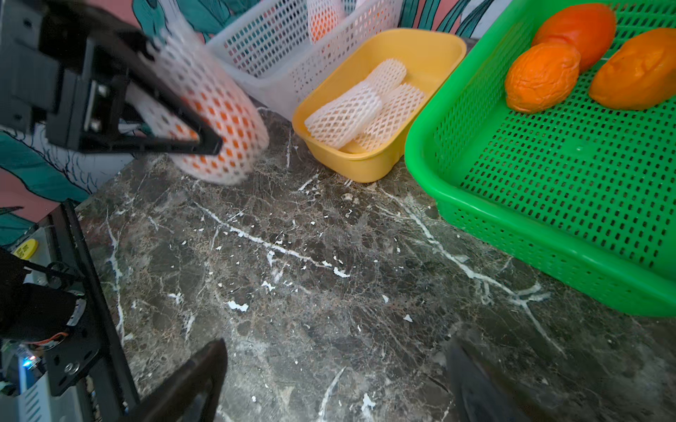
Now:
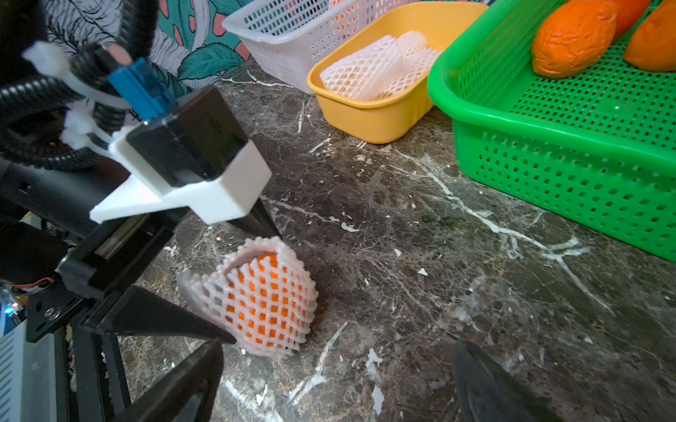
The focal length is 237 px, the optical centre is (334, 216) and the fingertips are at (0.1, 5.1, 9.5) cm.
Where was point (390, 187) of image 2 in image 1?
[376, 230]
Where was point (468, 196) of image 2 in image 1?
[447, 240]
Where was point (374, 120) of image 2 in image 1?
[359, 166]
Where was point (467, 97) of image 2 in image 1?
[443, 149]
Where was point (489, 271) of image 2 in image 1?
[465, 317]
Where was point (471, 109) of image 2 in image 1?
[441, 192]
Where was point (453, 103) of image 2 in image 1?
[427, 182]
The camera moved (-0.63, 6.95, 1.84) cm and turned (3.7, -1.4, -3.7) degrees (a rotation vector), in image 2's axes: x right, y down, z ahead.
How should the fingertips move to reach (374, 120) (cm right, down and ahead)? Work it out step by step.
In image 1: (359, 166)
Lens distortion: small
Corrected for the turn = (359, 166) rotated by (-3.7, 1.4, 3.7) degrees = (367, 184)
Disparity in y = 184 - 120 = 64 px
Pixels from centre = 184 - 216 = -32 px
Depth = (focal length · move down - pixels from centre · move ahead) / disparity = (237 · 6.95 - (-32) · 1.84) / 64 = (1647.15 - (-58.88)) / 64 = 1706.03 / 64 = 26.7 cm
Right of the camera ≈ 4.5 cm
Down from the camera ≈ -10.2 cm
Offset = (right, down, depth) - fingertips = (4.5, -10.2, 26.7) - (0.1, 5.1, 9.5) = (4.4, -15.3, 17.2) cm
If I closed now, would that point be between the fingertips? no
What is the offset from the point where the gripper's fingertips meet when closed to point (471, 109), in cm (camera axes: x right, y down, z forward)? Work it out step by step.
In image 1: (441, 192)
Lens distortion: small
Corrected for the turn = (441, 192) rotated by (-3.7, 1.4, 3.7) degrees = (449, 214)
Disparity in y = 214 - 109 = 105 px
Pixels from centre = 214 - 216 = -2 px
Depth = (focal length · move down - pixels from centre · move ahead) / disparity = (237 · 6.95 - (-2) · 1.84) / 105 = (1647.15 - (-3.68)) / 105 = 1650.83 / 105 = 15.7 cm
Right of the camera ≈ 9.1 cm
Down from the camera ≈ -6.7 cm
Offset = (right, down, depth) - fingertips = (9.1, -6.7, 15.7) - (0.1, 5.1, 9.5) = (9.0, -11.8, 6.2) cm
If I closed now, would that point be between the fingertips? no
